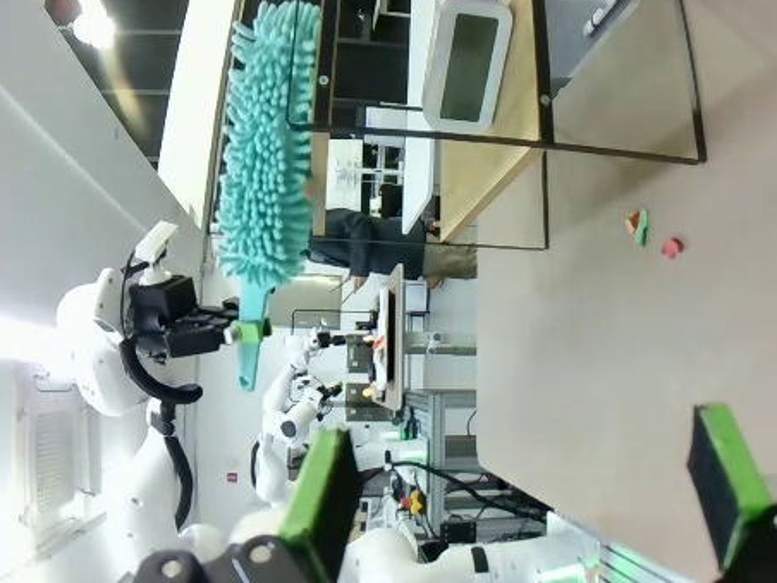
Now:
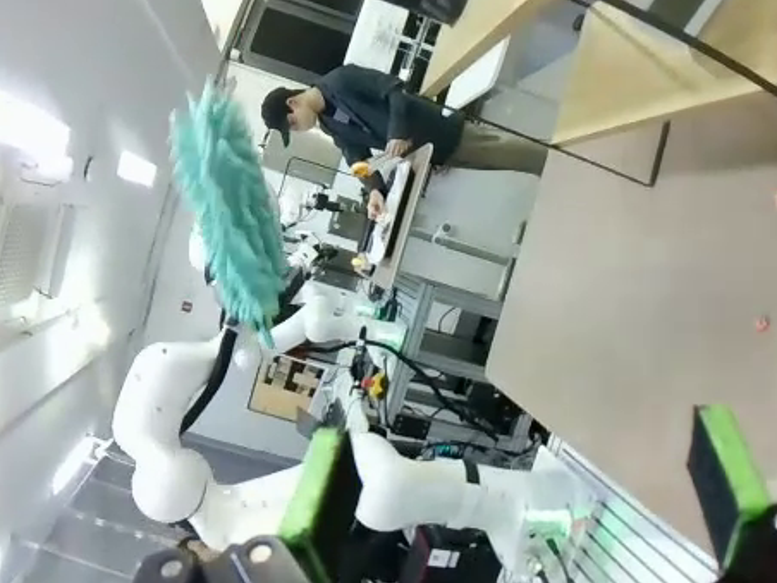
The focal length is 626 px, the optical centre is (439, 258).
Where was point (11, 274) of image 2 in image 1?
[50, 479]
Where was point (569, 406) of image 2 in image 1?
[535, 468]
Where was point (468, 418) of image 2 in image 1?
[513, 510]
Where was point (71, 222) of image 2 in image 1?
[96, 421]
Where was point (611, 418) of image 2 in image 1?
[564, 468]
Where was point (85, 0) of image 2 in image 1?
[53, 211]
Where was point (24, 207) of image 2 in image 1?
[47, 414]
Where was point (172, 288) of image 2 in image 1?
[213, 462]
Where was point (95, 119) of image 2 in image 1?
hidden
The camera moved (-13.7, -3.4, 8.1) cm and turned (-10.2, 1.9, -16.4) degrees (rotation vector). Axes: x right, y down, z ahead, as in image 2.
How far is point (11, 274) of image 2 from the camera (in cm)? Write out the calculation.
Same point in image 1: (50, 479)
Lens distortion: too large to triangulate
Depth by eye ~ 252.0 cm
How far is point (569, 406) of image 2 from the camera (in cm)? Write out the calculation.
Same point in image 1: (535, 468)
Lens distortion: too large to triangulate
Depth by eye ~ 83.4 cm
